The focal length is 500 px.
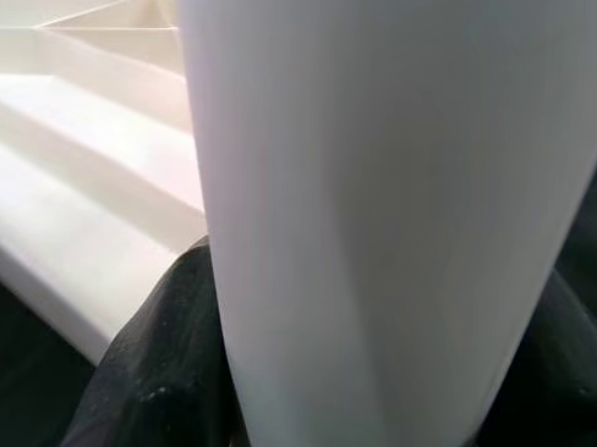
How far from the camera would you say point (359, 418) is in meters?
0.06

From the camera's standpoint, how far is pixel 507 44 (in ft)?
0.15

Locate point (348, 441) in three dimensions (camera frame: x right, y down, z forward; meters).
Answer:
(0.006, 0.025, 0.059)

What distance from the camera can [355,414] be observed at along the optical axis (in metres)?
0.06

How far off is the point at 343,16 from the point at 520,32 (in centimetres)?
1.7

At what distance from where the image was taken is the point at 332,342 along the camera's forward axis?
5.3 centimetres

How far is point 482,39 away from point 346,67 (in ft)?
0.04

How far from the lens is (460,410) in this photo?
5.8 cm

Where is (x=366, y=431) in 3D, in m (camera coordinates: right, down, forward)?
(0.008, 0.024, 0.058)

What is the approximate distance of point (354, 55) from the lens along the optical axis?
4.7 centimetres

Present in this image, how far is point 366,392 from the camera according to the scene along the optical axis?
55mm

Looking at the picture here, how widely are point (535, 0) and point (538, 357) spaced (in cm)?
3.8

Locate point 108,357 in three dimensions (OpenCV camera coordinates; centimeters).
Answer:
(-2.3, 1.6, 6.2)

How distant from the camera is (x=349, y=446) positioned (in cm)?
5.9

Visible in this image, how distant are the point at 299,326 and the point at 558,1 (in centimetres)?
4.1

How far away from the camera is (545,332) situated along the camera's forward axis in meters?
0.06
